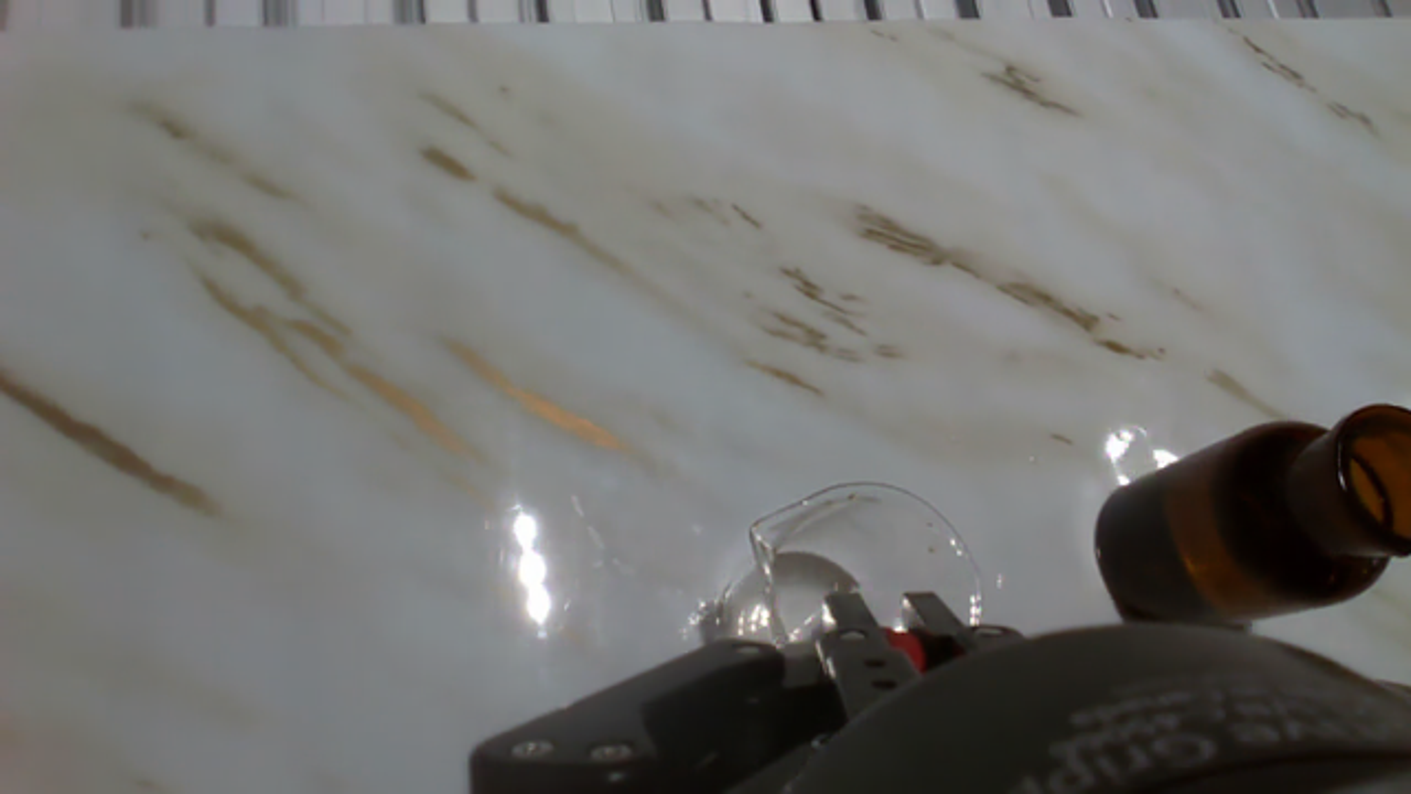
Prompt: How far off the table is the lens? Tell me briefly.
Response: It's 12.4 inches up.

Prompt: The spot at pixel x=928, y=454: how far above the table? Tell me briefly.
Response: Its height is 0.0 inches.

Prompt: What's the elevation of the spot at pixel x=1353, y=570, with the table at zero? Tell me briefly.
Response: Its height is 3.1 inches.

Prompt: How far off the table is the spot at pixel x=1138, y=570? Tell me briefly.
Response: It's 0.6 inches up.

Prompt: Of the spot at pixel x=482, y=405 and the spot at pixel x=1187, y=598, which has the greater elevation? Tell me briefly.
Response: The spot at pixel x=1187, y=598 is higher.

